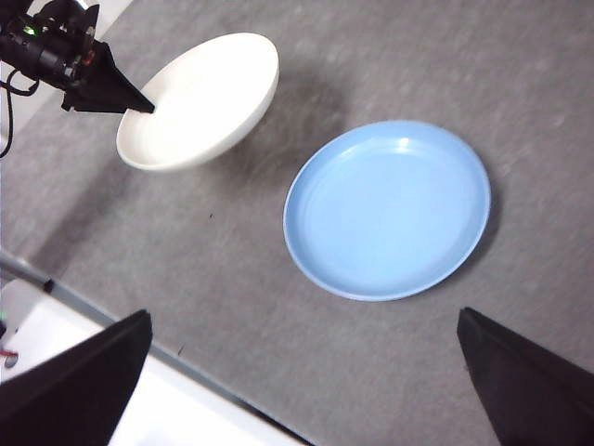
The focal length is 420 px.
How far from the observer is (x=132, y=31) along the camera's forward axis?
0.788 metres

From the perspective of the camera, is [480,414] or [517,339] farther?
[480,414]

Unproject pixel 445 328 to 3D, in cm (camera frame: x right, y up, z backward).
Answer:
(12.0, -9.1, -35.8)

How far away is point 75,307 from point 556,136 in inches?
22.13

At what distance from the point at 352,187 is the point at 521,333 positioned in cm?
20.7

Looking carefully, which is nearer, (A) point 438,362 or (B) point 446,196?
(A) point 438,362

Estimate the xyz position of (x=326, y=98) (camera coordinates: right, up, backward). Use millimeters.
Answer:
(28, 158, -536)

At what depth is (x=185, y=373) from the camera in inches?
16.52

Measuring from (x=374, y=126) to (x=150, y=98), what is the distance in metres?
0.263

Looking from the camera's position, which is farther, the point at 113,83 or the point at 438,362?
the point at 113,83

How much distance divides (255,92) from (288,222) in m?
0.140

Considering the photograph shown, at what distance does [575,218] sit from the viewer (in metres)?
0.366

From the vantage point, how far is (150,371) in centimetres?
42.9

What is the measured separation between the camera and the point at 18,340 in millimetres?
505

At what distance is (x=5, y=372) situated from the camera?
1.589 feet

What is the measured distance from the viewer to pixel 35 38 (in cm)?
37.8

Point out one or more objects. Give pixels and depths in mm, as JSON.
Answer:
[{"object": "pale floor strip", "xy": [51, 330], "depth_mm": 498}, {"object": "blue plate", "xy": [387, 209], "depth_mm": 423}, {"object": "white plate", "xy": [200, 99], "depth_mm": 479}]

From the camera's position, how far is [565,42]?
45.7 centimetres
